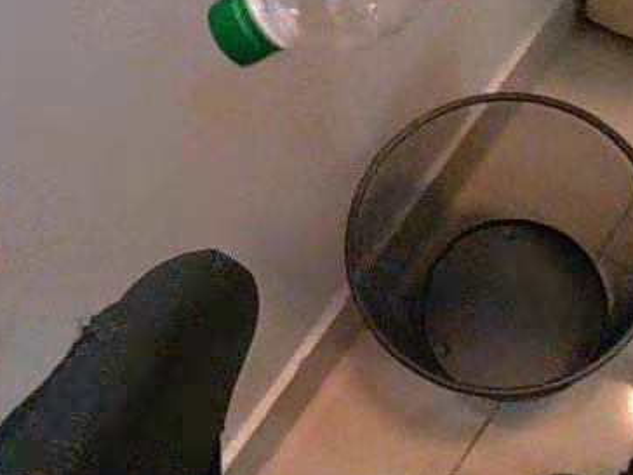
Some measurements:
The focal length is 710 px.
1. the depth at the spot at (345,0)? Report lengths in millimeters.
262 millimetres
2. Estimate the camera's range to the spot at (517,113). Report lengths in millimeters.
687 millimetres
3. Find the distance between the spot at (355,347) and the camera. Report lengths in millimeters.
768 millimetres
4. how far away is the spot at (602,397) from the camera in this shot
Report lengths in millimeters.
689 millimetres
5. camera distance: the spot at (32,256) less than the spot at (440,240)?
yes
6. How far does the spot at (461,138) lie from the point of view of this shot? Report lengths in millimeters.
717 millimetres
